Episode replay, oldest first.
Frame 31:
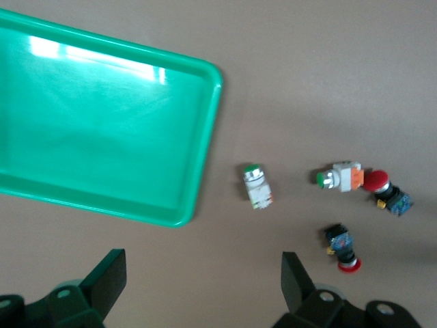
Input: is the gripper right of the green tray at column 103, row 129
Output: yes
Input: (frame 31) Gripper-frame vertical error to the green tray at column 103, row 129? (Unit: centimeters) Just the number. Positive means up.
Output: +9.8
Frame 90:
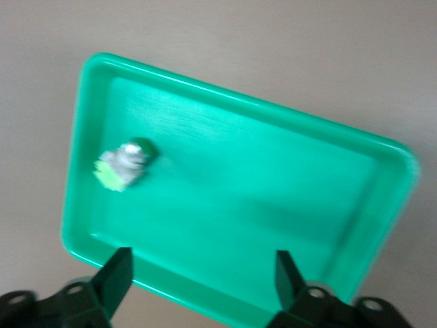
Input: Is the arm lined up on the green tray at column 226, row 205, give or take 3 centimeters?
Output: yes
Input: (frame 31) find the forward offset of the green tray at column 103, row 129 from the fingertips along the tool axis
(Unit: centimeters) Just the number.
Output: 23.6
